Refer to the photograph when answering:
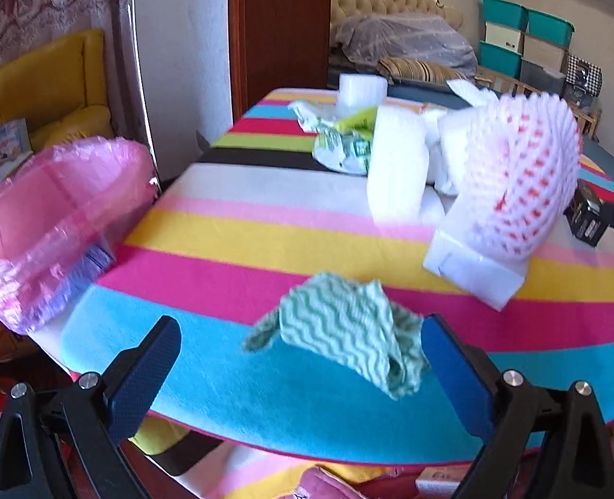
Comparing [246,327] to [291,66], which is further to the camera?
[291,66]

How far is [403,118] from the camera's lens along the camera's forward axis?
18.0 centimetres

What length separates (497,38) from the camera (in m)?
2.195

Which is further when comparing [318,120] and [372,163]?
[318,120]

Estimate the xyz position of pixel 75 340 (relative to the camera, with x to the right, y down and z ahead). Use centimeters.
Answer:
(-14.5, 6.0, 13.6)

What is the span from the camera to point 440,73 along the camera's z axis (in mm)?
1201

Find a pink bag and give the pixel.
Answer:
(51, 228)

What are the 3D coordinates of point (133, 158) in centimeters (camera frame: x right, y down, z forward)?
(-17.1, -8.7, 24.1)

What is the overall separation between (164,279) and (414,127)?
0.196 metres

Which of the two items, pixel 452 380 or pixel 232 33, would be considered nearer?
pixel 452 380

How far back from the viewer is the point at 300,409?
124 mm

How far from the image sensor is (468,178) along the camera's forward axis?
14.4 cm

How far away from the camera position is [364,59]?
1443 millimetres

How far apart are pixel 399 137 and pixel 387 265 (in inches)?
3.42

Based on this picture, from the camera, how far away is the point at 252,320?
159 millimetres

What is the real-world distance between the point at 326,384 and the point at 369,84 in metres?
0.294

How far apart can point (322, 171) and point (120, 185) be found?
0.187m

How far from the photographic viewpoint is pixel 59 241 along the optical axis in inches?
5.75
